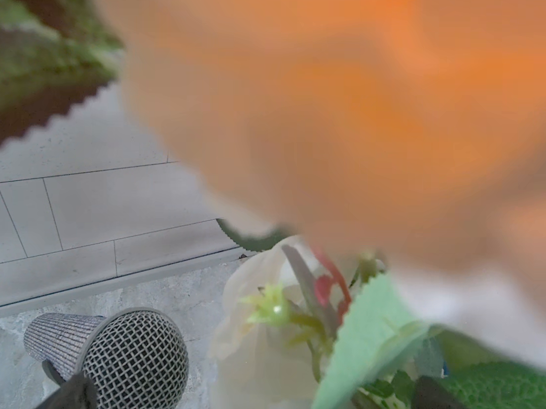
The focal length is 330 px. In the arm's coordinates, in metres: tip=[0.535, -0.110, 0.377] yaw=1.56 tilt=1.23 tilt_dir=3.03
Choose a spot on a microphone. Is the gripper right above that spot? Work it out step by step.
Microphone: pixel (135, 371)
Spot straight below the gripper: below the image
Offset right in the image ~ -0.037 m
Offset up in the image ~ 0.019 m
Image right, in the arm's axes = (cos(yaw), sin(yaw)) = (cos(1.56), sin(1.56)) = (0.011, 1.000)
Image up, in the arm's axes = (-sin(yaw), cos(yaw)) = (-1.000, 0.011)
Move = offset right * image right + offset up * image up = -0.037 * (0.011, 1.000) + 0.019 * (-1.000, 0.011) = (-0.019, -0.037) m
New position = tip + move = (0.535, -0.110) + (-0.019, -0.037) = (0.516, -0.147) m
Length of the move = sqrt((-0.019)**2 + (-0.037)**2) = 0.042 m
Lined up (within 0.02 m)? 0.042 >= 0.02, so no
